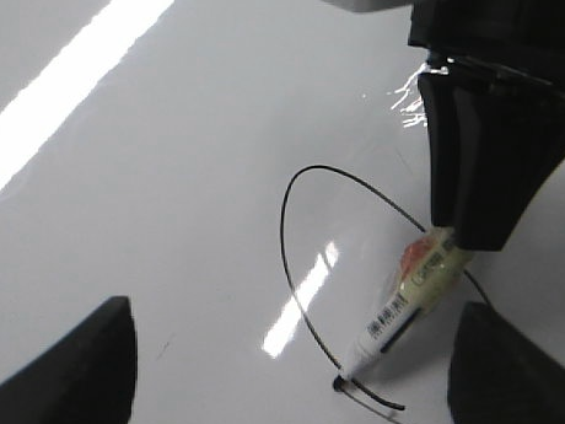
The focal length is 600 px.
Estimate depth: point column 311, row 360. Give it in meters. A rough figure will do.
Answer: 0.30m
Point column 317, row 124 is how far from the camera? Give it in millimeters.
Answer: 344mm
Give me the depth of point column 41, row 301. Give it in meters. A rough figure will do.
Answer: 0.31m
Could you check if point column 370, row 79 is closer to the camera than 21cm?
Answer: no
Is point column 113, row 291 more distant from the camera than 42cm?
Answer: no
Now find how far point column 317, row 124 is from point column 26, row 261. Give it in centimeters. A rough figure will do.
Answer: 17cm
